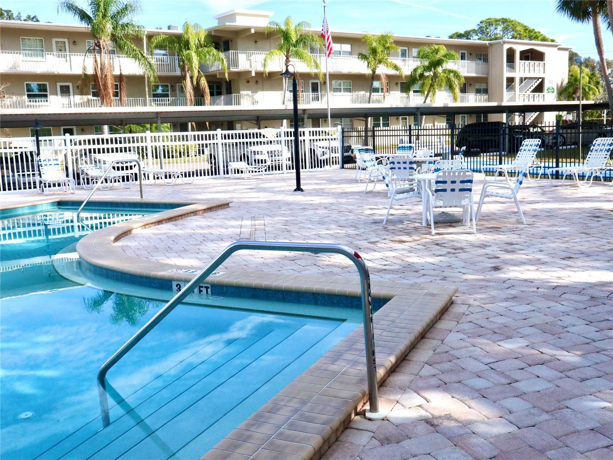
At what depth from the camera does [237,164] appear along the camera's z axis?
19.3 meters

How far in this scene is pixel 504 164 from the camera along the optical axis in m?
17.0

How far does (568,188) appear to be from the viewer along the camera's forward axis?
12992 mm

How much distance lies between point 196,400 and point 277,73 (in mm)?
35273

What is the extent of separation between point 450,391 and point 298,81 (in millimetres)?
36177

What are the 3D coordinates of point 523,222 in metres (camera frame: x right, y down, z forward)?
(3.18, -0.11, 8.66)

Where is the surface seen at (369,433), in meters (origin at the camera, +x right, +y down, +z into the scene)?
(0.32, 1.02, 2.98)

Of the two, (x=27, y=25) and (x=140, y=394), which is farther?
(x=27, y=25)

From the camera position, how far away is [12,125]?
26500 millimetres

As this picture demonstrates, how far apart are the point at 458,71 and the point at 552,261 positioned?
38.3m

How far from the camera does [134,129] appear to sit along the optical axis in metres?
37.9

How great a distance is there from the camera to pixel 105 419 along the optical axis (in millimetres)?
3842

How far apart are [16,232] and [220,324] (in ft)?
23.8

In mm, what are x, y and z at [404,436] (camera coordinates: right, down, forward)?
(486, 1018, 2922)

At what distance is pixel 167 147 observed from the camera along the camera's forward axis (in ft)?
63.2

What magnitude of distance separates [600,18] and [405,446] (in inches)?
1414

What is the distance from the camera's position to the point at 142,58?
30.9 meters

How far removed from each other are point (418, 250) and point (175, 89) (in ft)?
108

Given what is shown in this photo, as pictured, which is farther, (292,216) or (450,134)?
(450,134)

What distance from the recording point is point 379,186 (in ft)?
48.9

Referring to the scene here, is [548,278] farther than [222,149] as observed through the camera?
No

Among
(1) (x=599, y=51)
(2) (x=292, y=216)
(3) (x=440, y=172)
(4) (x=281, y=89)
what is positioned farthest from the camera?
(4) (x=281, y=89)

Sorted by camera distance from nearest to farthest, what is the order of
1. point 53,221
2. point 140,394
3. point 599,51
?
point 140,394 < point 53,221 < point 599,51
